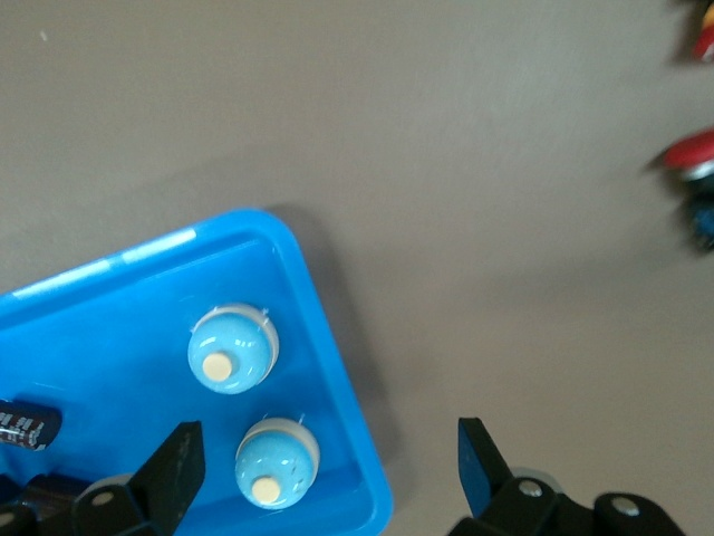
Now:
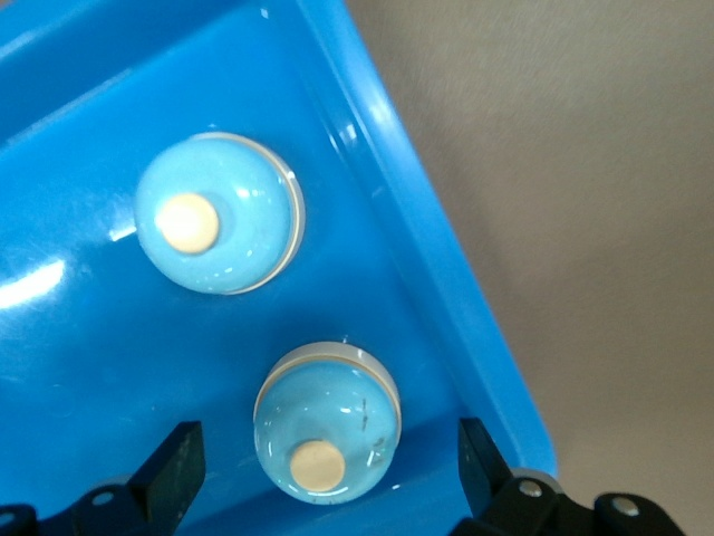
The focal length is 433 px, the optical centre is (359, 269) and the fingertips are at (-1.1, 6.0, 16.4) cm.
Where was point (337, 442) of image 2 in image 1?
[278, 479]
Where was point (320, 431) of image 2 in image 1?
[269, 472]
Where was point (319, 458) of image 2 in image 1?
[267, 485]
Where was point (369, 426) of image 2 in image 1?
[296, 472]
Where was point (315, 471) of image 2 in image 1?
[264, 492]
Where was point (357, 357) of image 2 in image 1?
[296, 431]
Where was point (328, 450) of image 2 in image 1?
[272, 482]
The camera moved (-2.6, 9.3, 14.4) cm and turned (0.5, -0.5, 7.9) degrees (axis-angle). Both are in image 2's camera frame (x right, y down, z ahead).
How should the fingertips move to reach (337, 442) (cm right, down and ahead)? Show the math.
In image 1: (278, 479)
Lens distortion: small
Without the rotation = (278, 479) rotated by (-0.5, 0.5, -7.9) degrees = (312, 492)
Shift in y = 492 − 442 = 50 px
Pixels from centre = 492 − 269 = 223 px
Depth = (focal length × move down − pixels from centre × move ahead) ÷ shift = (433 × 9.3 − 223 × 14.4) ÷ 50 = (4026.9 − 3211.2) ÷ 50 = 815.7 ÷ 50 = 16.3 cm
Right of the camera = (x − centre x) × depth ÷ focal length = (337 − 359) × 16.3 ÷ 433 = -0.8 cm
Down from the camera = (y − centre y) × depth ÷ focal length = (442 − 269) × 16.3 ÷ 433 = 6.5 cm
Offset = (right, down, depth) − fingertips = (-0.8, 6.5, 16.3) − (-1.1, 6.0, 16.4) = (0.3, 0.5, -0.1) cm
Between the fingers? yes
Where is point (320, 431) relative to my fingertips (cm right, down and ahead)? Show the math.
In image 1: (269, 472)
Lens distortion: small
Without the rotation = (269, 472) rotated by (-0.5, 0.5, -7.9) degrees = (302, 487)
Shift in y = 487 − 431 = 56 px
Pixels from centre = 487 − 269 = 218 px
Depth = (focal length × move down − pixels from centre × move ahead) ÷ shift = (433 × 9.3 − 218 × 14.4) ÷ 56 = (4026.9 − 3139.2) ÷ 56 = 887.7 ÷ 56 = 15.9 cm
Right of the camera = (x − centre x) × depth ÷ focal length = (320 − 359) × 15.9 ÷ 433 = -1.4 cm
Down from the camera = (y − centre y) × depth ÷ focal length = (431 − 269) × 15.9 ÷ 433 = 5.9 cm
Offset = (right, down, depth) − fingertips = (-1.4, 5.9, 15.9) − (-1.1, 6.0, 16.4) = (-0.3, -0.1, -0.5) cm
Between the fingers? yes
